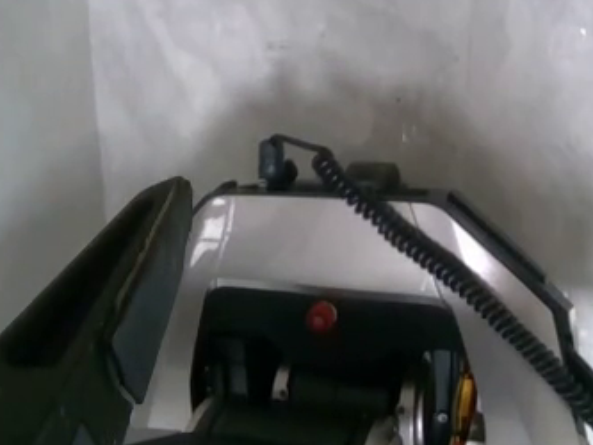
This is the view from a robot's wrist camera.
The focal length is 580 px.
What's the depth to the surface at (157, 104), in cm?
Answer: 87.4 cm
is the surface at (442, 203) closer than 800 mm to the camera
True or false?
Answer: true
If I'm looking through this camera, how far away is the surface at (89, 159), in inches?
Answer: 36.1 in
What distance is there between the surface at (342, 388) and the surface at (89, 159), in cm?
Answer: 55.9 cm
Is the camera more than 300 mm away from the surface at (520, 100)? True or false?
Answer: true
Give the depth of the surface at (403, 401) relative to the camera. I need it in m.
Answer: 0.541 m
